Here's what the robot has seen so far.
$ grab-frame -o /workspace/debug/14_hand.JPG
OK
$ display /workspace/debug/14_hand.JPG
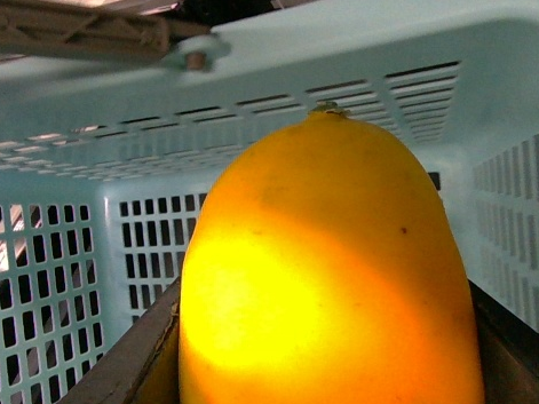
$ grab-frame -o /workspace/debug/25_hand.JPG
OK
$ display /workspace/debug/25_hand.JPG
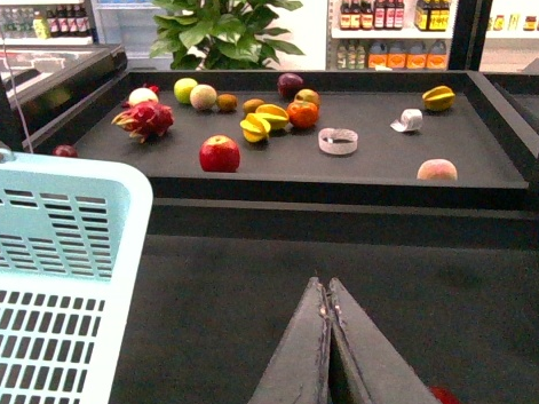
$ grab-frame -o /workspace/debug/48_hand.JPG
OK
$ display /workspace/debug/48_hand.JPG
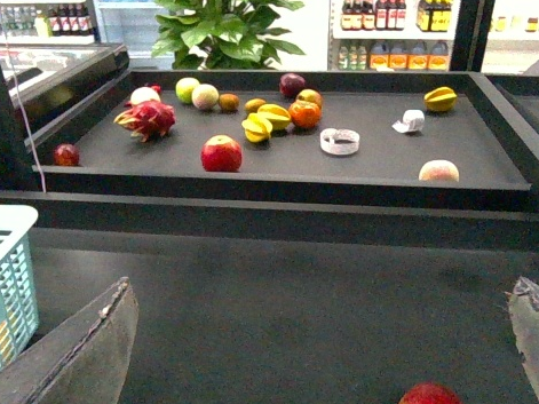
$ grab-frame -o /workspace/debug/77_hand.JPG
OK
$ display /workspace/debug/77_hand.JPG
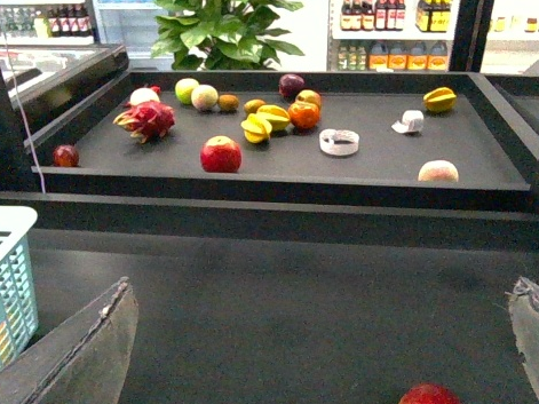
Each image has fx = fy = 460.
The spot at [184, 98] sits 142 cm from the camera.
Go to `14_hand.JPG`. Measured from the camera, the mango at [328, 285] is 7 cm away.
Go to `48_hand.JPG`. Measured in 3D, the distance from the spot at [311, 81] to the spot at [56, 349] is 145 cm.
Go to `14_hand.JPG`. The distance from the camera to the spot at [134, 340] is 7 cm.
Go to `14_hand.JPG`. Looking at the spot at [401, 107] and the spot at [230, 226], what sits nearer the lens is the spot at [230, 226].
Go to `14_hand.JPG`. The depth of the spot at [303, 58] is 14 cm.
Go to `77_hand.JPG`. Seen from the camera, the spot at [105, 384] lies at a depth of 9 cm.
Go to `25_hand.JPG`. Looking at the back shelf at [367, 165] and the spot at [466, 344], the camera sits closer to the spot at [466, 344].
